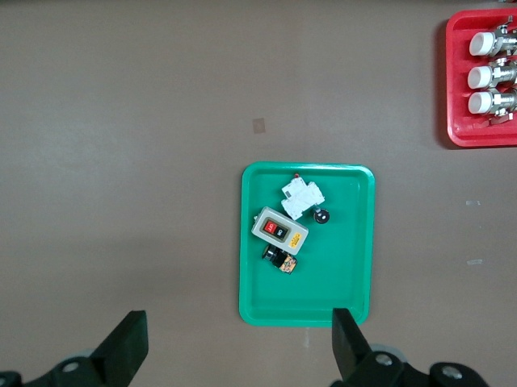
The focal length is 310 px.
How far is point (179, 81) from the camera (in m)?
0.622
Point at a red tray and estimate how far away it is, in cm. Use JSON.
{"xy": [467, 131], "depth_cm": 63.2}
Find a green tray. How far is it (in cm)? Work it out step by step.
Position in the image: (331, 277)
Edge pixels: (304, 325), (309, 164)
Span in pixels = sqrt((309 - 304)^2 + (325 - 164)^2) = 161 px
True span ≈ 32.7 cm
Depth = focal length * true span / span in pixels = 310 * 32.7 / 161 = 63.0 cm
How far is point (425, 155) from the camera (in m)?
0.639
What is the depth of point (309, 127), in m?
0.631
